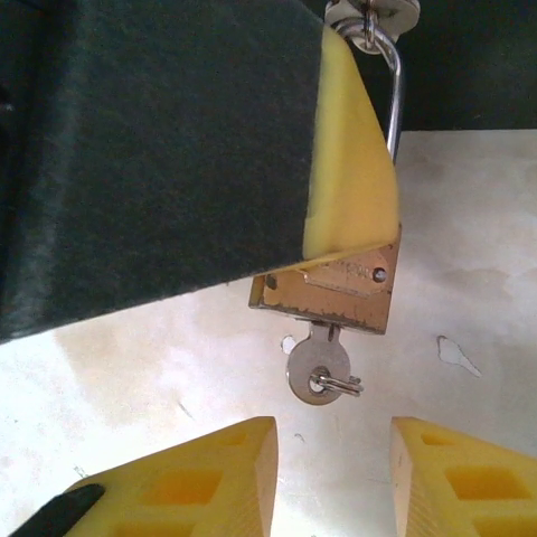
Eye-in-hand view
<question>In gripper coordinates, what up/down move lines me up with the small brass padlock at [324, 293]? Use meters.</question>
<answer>Up by 0.03 m.</answer>
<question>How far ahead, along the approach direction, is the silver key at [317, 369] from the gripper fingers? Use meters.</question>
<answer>0.01 m.</answer>
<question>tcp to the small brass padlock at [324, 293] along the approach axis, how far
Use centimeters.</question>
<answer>About 1 cm.</answer>
